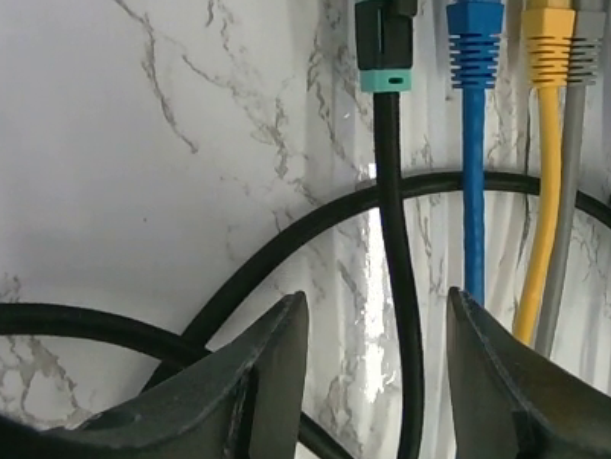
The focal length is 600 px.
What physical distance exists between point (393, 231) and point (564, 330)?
0.374 feet

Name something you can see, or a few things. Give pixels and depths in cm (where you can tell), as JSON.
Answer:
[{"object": "yellow plug", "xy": [549, 34], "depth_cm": 16.1}, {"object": "teal boot", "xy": [384, 34], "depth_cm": 13.5}, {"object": "black cable", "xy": [399, 275]}, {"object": "blue plug", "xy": [476, 23], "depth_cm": 14.8}]

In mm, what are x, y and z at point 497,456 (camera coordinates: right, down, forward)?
(27, 32, 81)

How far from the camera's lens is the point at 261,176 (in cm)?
14.9

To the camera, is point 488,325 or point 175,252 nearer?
point 488,325

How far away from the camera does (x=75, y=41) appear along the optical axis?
12.5 centimetres

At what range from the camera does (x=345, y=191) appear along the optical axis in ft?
0.528

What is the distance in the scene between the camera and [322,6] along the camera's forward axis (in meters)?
0.147

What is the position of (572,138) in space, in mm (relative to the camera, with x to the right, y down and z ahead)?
(84, -29, 179)

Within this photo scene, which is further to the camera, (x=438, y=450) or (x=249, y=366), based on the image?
(x=438, y=450)

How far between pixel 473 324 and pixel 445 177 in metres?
0.067

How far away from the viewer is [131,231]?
138mm

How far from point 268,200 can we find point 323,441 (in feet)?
0.231

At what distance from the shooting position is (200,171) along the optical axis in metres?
0.142

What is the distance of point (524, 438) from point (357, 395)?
11.4 cm

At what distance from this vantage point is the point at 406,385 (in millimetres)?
160

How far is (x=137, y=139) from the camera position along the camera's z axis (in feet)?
0.441

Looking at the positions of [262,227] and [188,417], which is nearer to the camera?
[188,417]
